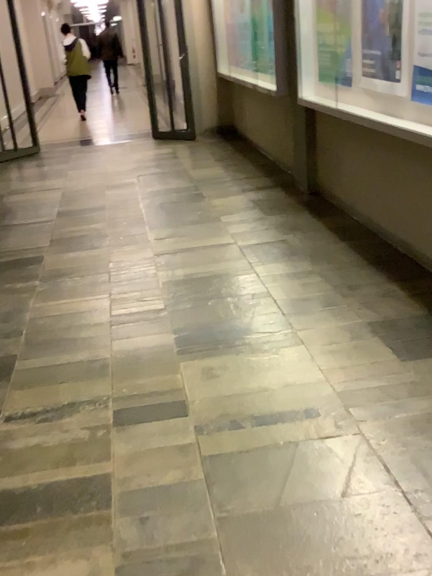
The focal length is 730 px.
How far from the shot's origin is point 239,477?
2.38 metres

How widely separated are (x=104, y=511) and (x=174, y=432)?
1.65 feet

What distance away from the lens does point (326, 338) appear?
11.0ft

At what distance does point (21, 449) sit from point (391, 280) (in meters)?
2.30

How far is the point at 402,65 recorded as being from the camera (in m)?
4.03

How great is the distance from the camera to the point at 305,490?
228 centimetres

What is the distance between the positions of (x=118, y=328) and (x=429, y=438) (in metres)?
1.75

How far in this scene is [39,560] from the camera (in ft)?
6.73

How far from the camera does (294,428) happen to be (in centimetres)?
264

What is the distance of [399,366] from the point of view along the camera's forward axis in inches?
119

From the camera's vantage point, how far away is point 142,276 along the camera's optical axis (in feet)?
14.7

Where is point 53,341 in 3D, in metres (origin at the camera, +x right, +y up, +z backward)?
(-0.81, -0.27, -3.61)

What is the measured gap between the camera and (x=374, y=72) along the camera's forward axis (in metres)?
4.50

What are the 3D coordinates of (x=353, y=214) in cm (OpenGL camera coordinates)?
(93, 49, -502)

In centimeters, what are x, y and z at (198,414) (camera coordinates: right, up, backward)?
(-7, -49, -279)
